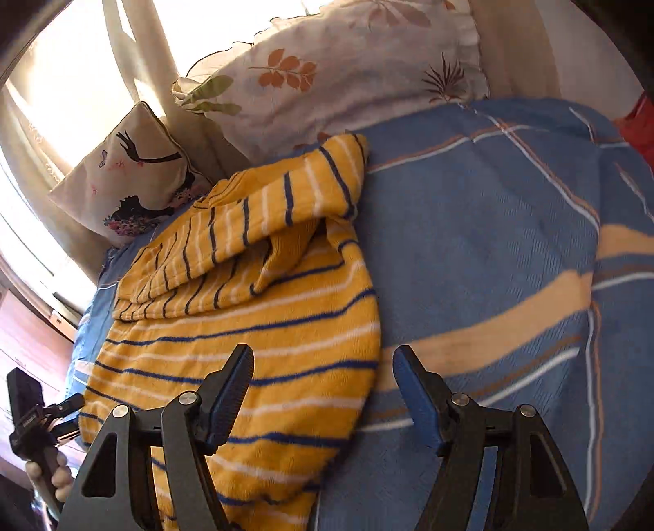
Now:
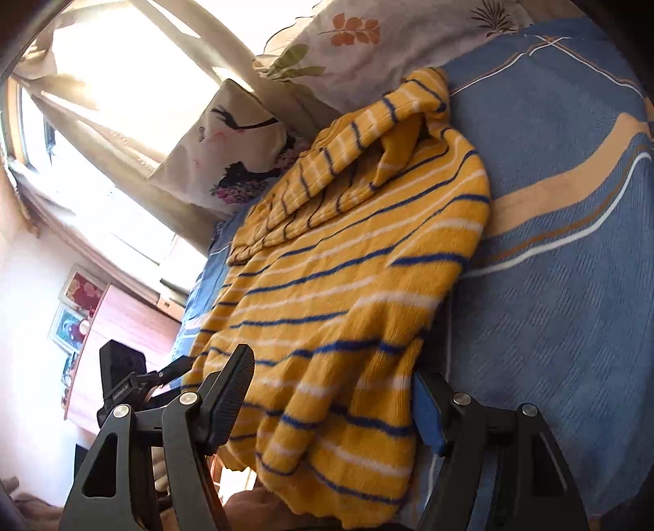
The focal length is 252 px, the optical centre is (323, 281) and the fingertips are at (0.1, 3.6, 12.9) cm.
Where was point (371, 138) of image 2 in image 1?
[259, 235]
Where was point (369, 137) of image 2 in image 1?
[257, 234]
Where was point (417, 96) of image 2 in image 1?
[323, 192]
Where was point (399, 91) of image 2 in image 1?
[306, 171]
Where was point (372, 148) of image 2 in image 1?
[259, 242]
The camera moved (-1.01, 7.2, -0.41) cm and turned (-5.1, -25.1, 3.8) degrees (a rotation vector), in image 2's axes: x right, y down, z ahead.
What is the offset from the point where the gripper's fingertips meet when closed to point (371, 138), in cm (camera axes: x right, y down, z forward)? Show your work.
Match in image 1: (259, 235)
Lens distortion: too large to triangulate
Depth by eye: about 18.8 cm
Right of the camera: about 4.2 cm
Down from the camera: about -12.3 cm
From the fingertips = (right, down, depth) - fingertips = (4.2, -12.3, 18.8) - (0.1, 3.6, 12.9) = (4.1, -15.9, 5.9) cm
Would the fingertips close on that exact spot? no
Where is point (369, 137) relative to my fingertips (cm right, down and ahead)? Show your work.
Match in image 1: (257, 234)
Lens distortion: too large to triangulate
Depth by eye: about 18.8 cm
Right of the camera: about 4.0 cm
Down from the camera: about -12.4 cm
From the fingertips = (right, down, depth) - fingertips = (4.0, -12.4, 18.8) - (0.1, 3.6, 12.9) = (3.9, -16.0, 5.9) cm
Would the fingertips close on that exact spot? no
